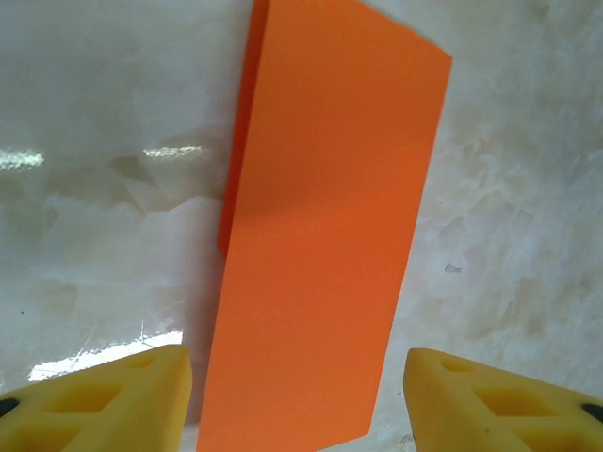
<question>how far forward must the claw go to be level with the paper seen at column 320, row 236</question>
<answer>0.062 meters ahead.</answer>
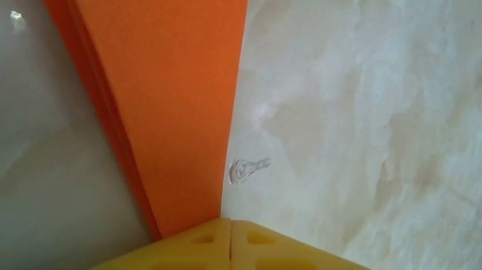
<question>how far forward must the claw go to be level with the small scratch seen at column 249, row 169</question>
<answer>0.010 meters ahead.</answer>
